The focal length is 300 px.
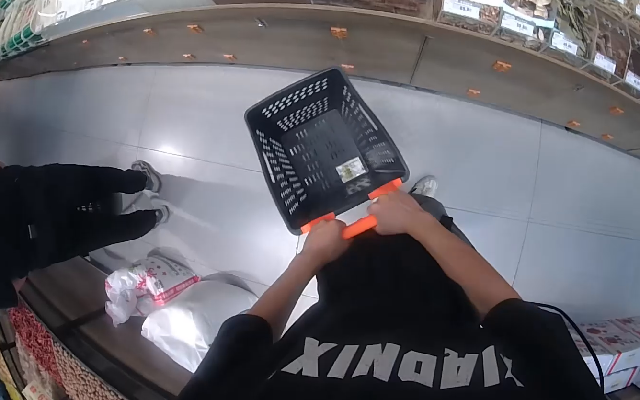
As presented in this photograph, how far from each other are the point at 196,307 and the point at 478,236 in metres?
1.454

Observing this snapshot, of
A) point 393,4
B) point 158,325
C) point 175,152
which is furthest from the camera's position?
point 175,152

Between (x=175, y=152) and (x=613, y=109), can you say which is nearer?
(x=613, y=109)

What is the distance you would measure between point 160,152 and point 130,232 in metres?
0.565

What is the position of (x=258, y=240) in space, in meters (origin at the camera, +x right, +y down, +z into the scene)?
(-0.356, 0.234, 1.684)

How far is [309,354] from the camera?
274mm

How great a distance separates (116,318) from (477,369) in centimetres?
163.6

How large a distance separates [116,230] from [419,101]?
2.112 m

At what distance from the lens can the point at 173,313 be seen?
1191 mm

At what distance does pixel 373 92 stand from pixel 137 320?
5.849ft

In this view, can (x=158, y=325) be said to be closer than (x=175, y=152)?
Yes

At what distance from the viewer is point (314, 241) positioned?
56.9 cm

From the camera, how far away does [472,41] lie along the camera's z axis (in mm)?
708

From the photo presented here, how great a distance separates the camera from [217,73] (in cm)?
163.0

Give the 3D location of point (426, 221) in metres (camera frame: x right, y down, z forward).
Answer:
(0.195, 0.042, 0.520)

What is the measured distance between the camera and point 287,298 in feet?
1.661

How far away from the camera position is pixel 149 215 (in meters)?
1.591

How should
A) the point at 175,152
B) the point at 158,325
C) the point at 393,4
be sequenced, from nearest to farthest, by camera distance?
1. the point at 393,4
2. the point at 158,325
3. the point at 175,152

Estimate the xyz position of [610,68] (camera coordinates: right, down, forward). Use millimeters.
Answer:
(880, -386, 498)

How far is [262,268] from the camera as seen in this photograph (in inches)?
67.36

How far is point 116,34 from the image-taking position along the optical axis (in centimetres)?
106.0

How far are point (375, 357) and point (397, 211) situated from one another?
34.3cm
